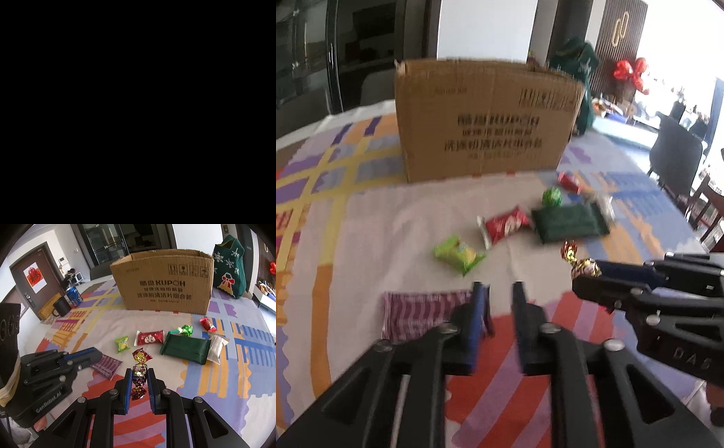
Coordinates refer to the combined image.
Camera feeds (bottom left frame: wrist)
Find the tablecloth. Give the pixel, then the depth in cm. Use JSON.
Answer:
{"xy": [99, 389], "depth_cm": 18.8}

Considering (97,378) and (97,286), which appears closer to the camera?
(97,378)

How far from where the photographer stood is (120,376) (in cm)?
19.5

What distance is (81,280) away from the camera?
1.673m

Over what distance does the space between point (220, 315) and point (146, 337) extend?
8.61 inches

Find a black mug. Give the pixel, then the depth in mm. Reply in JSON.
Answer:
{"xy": [62, 308], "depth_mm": 441}

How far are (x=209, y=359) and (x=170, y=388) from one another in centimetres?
8.3

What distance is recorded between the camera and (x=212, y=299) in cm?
26.6

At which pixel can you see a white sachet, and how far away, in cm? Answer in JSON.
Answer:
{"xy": [216, 348], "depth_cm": 15.1}

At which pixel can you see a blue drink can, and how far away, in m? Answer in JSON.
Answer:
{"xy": [74, 295], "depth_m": 0.428}

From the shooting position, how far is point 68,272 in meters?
1.477

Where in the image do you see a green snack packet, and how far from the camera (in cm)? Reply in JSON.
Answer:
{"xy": [122, 343], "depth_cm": 22.1}

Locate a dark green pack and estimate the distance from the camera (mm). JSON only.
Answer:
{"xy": [185, 348], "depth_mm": 178}

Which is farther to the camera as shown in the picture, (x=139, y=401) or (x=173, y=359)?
(x=173, y=359)

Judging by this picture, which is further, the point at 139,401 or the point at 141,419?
the point at 139,401

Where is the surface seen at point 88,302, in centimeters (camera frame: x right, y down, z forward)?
(-24.9, -19.9, 45.6)

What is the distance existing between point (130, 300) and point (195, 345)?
0.670 feet

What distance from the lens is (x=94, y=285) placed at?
667 mm

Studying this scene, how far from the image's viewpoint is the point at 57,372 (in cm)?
8.6

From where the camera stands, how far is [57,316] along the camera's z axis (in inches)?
17.49

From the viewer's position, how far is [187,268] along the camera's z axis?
0.501ft

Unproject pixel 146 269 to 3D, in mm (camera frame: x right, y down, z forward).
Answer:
(16, -154, 185)

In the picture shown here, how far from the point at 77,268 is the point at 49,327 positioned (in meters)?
1.888
